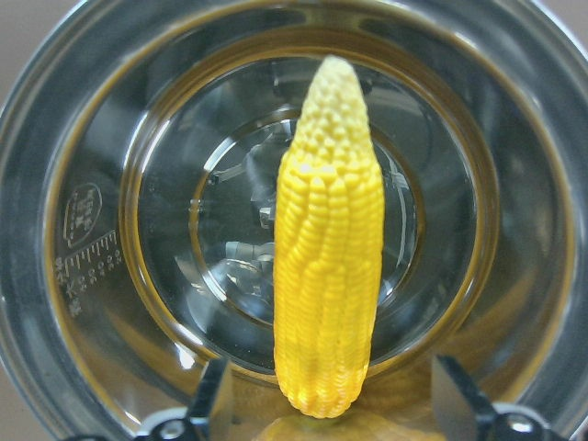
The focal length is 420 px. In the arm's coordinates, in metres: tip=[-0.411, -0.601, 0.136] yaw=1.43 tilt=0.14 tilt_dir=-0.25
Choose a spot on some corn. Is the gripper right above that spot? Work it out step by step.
Corn: pixel (329, 206)
Where the gripper would land: (325, 334)
Error right in the picture ≈ 0.000 m
Error up in the picture ≈ 0.063 m
Picture right, in the arm's axes = (cos(yaw), sin(yaw)) = (cos(1.43), sin(1.43)) = (0.140, 0.990)
Picture up, in the arm's axes = (-sin(yaw), cos(yaw)) = (-0.990, 0.140)
Move = error right × picture right + error up × picture up = 0.000 × (0.140, 0.990) + 0.063 × (-0.990, 0.140) = (-0.062, 0.009) m
New position = tip + move = (-0.411, -0.601) + (-0.062, 0.009) = (-0.473, -0.592) m
Distance to move = √((-0.062)² + 0.009²) = 0.063 m
Lined up (within 0.02 m)? 0.063 ≥ 0.02, so no
